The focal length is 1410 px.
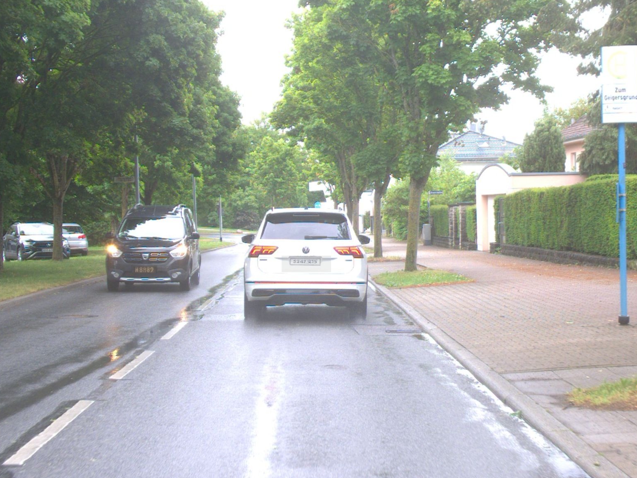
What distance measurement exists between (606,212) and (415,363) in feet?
68.9

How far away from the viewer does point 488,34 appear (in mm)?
34662

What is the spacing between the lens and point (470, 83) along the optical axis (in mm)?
34061

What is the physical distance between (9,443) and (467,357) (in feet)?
23.4

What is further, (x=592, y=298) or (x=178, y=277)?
(x=178, y=277)

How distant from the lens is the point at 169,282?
96.2 feet

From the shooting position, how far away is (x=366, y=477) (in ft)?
26.7

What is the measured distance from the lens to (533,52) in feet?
120

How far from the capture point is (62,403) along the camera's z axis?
10938 mm

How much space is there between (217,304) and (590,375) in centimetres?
1191

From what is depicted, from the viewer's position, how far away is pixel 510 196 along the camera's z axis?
2077 inches

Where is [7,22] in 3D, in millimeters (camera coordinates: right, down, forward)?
(-7280, -5020, 33057)

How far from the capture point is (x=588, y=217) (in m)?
37.1

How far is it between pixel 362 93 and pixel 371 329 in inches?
1340

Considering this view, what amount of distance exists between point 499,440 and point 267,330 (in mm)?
9520

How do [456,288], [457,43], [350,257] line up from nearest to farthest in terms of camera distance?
[350,257]
[456,288]
[457,43]

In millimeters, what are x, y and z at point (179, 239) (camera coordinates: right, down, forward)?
(-2922, 17, 29709)

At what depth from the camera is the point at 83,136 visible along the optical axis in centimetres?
3510

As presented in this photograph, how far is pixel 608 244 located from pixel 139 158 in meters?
22.9

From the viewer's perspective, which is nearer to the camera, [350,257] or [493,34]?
[350,257]

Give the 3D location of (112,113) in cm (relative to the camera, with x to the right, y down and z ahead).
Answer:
(-531, -320, 3638)

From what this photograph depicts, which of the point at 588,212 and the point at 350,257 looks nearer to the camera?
the point at 350,257

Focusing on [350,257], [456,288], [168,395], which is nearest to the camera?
[168,395]
